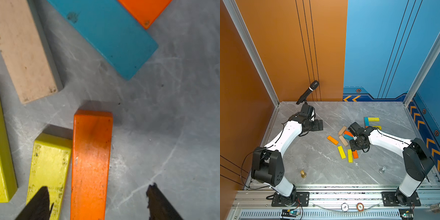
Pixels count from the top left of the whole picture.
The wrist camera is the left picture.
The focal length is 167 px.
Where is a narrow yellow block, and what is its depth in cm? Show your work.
Position in the image: (50, 159)
Edge pixels: (28, 182), (64, 187)
Size in pixels = √((64 − 28)² + (187 − 182)²) = 36 px
True size ≈ 2.9 cm
Depth = focal length × true size / size in pixels = 167 × 2.9 / 36 = 13.5 cm
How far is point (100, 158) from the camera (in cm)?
12.7
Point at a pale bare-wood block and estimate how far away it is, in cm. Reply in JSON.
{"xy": [13, 28], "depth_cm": 11.2}
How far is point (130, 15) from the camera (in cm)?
10.7
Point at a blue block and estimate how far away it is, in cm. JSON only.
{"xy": [90, 14], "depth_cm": 10.7}
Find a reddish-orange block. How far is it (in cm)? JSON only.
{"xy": [90, 166], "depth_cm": 12.9}
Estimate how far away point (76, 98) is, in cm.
13.4
